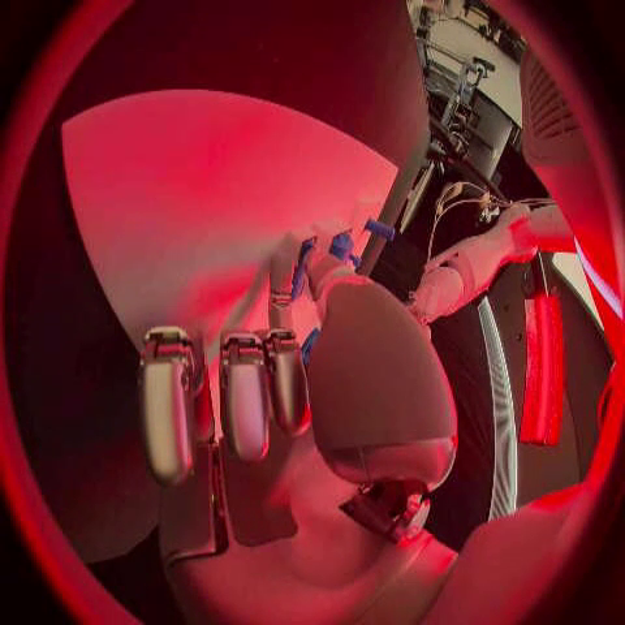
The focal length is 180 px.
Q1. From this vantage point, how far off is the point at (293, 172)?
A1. 4 inches.

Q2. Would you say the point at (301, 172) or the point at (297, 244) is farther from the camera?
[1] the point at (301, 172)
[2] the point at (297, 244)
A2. 2

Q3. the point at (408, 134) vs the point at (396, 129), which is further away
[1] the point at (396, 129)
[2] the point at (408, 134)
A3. 2

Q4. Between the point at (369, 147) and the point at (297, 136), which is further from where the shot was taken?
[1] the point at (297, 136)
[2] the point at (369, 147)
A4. 2

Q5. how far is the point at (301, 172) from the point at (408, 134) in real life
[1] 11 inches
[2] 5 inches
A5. 1

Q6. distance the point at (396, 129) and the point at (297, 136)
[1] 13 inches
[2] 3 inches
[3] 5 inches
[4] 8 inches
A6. 4

